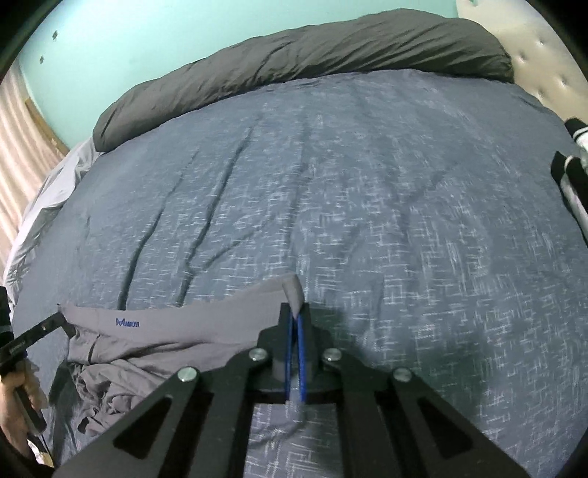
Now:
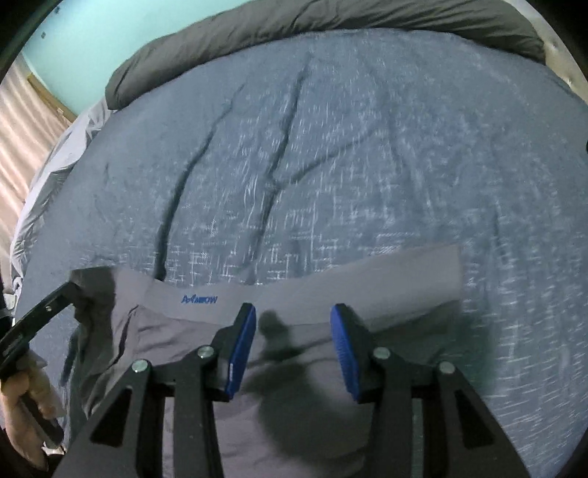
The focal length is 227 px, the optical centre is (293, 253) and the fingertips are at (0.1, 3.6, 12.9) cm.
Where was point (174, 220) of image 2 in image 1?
[129, 290]
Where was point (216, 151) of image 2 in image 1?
[161, 231]
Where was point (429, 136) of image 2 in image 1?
[329, 213]
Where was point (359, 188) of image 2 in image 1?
[247, 278]
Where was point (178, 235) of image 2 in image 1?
[130, 303]
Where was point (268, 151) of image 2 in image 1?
[190, 238]
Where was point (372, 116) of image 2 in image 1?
[279, 198]
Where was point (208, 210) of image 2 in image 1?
[150, 286]
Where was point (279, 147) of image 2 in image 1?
[199, 235]
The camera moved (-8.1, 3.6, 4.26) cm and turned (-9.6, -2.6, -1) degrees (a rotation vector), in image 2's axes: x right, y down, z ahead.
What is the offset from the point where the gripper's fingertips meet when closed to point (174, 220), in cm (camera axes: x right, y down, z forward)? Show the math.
In image 1: (129, 290)
Lens distortion: too large to triangulate
Depth by eye ≈ 20.1 cm
Right of the camera ≈ -11.8 cm
Down from the camera ≈ -3.3 cm
From the fingertips = (right, down, depth) - fingertips = (-11.8, -3.3, 20.1) - (0.1, 3.6, 12.9) = (-11.9, -6.9, 7.2) cm
Would closing now pinch that exact spot? no
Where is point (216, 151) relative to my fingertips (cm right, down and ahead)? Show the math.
In image 1: (161, 231)
Lens distortion: too large to triangulate
Depth by eye ≈ 22.9 cm
Right of the camera ≈ -8.8 cm
Down from the camera ≈ -11.6 cm
From the fingertips = (right, down, depth) - fingertips = (-8.8, -11.6, 22.9) - (0.1, 3.6, 12.9) = (-8.9, -15.2, 10.0) cm
Would closing now pinch that exact spot? no
